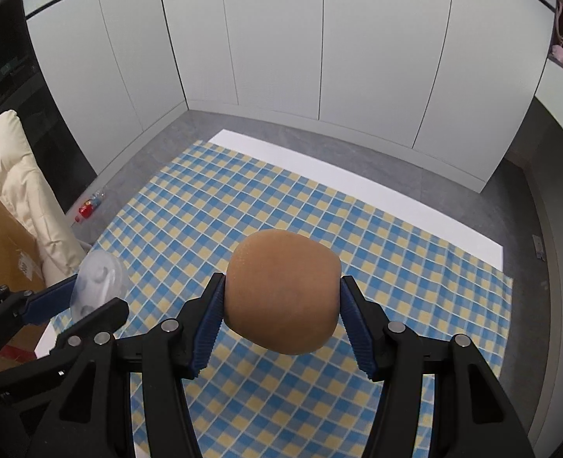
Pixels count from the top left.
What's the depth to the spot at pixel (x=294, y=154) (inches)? 14.7
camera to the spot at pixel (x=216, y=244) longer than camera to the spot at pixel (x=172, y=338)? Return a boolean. true
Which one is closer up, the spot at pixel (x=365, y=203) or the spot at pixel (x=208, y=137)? spot at pixel (x=365, y=203)
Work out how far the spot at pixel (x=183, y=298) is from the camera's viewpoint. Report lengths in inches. 9.8
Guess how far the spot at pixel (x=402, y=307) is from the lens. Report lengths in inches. 9.2
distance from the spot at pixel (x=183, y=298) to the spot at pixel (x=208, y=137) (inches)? 43.7
